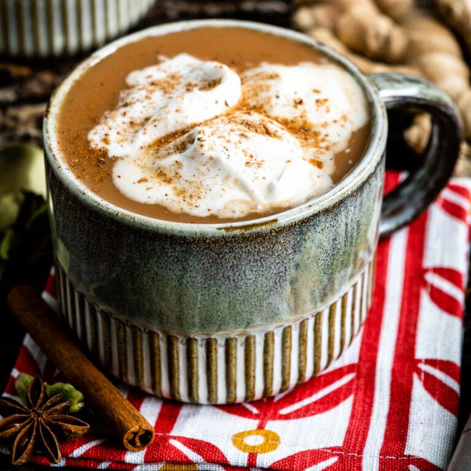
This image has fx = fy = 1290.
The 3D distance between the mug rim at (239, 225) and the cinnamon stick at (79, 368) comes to 72mm.
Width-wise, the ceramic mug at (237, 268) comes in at 103mm.
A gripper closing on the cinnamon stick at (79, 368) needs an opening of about 8mm.
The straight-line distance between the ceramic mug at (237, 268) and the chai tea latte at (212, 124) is 48mm.
